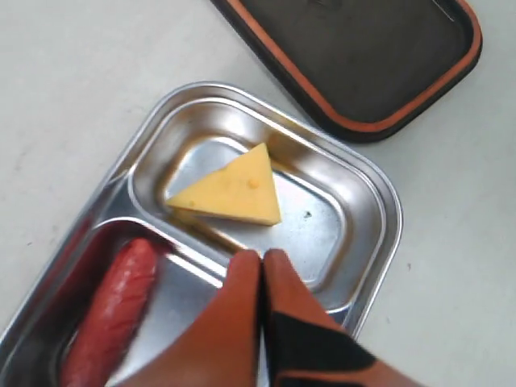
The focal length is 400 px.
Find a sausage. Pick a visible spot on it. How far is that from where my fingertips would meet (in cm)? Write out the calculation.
Where the fingertips would meet: pixel (262, 281), depth ≈ 12.0 cm
Sausage: pixel (108, 326), depth ≈ 22.3 cm
Ahead = object depth − fingertip depth = 22.3 − 12.0 = 10.3 cm
Right of the fingertips ≈ -8.4 cm
Down from the fingertips ≈ 5.2 cm
Distance = √(ahead² + right² + down²) = √(10.3² + (-8.4)² + 5.2²) = 14.3 cm
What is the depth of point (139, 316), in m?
0.244
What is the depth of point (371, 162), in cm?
21.6
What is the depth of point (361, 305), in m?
0.206
